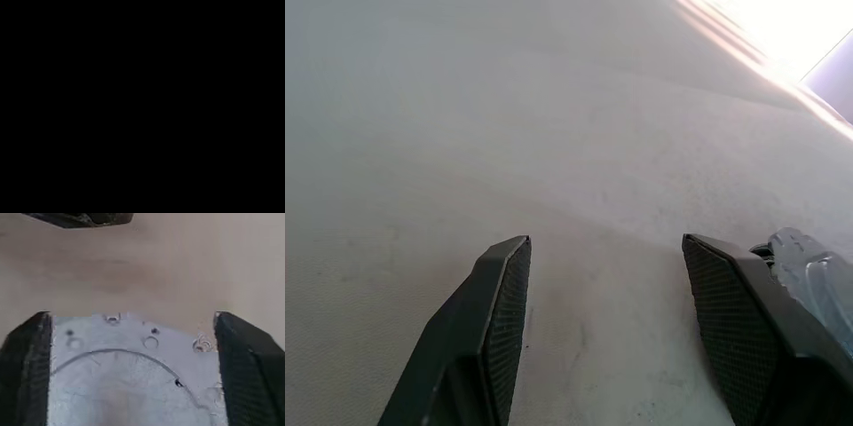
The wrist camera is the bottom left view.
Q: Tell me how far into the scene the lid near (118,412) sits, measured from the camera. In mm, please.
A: 124 mm
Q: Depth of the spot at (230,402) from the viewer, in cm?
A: 9.4 cm
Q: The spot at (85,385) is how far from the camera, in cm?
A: 12.3 cm
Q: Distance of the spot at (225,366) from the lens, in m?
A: 0.097 m
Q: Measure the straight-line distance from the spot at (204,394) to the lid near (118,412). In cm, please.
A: 2.4 cm
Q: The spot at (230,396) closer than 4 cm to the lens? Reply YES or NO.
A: NO
